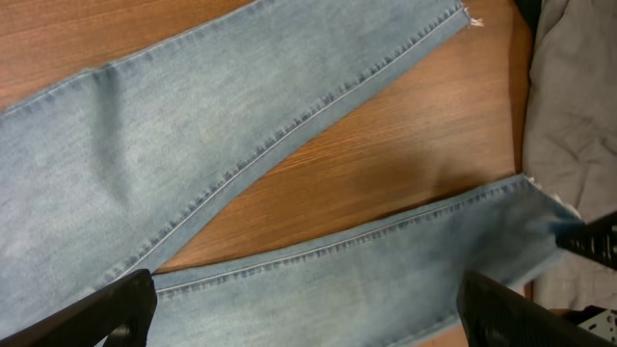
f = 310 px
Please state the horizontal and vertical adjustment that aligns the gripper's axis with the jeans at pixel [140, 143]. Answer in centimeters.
18.3 centimeters left, 4.5 centimeters down
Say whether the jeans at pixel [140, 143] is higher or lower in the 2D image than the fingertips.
higher
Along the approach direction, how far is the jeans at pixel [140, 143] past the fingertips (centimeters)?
24.6 centimeters
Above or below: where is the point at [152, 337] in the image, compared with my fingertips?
below
